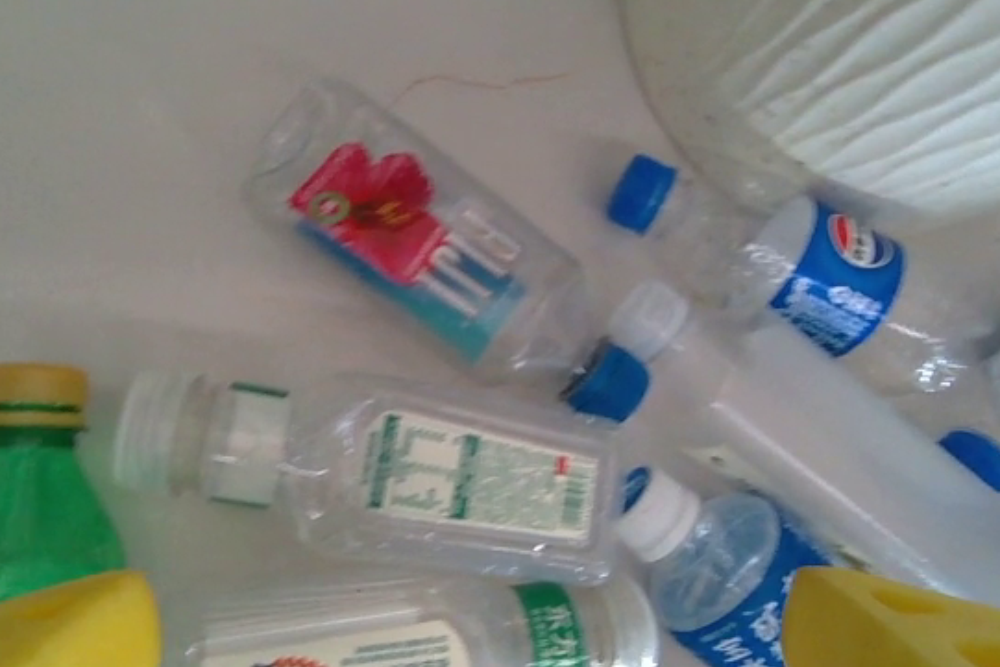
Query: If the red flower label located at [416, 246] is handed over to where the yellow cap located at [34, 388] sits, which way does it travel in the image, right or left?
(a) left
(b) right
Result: (a) left
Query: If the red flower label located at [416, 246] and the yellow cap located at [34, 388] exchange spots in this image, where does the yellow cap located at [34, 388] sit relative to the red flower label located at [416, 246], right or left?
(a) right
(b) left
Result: (a) right
